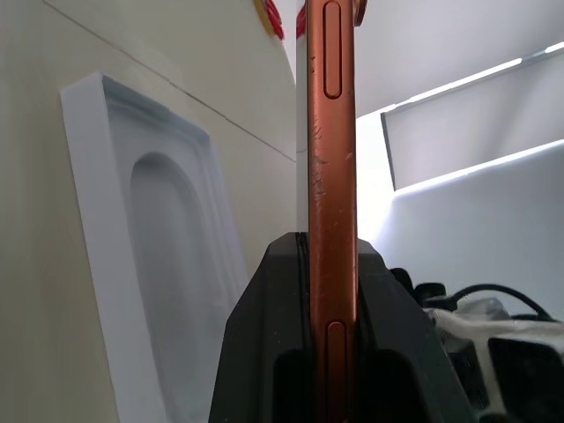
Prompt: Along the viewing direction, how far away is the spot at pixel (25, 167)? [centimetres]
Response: around 12.9 cm

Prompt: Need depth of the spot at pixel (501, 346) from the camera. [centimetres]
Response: around 16.7 cm

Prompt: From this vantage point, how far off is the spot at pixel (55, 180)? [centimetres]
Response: around 14.0 cm

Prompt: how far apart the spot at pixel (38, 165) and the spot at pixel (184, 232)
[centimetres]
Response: around 9.1 cm

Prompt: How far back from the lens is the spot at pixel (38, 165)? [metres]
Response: around 0.135 m

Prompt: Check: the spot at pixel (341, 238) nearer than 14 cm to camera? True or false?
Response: true

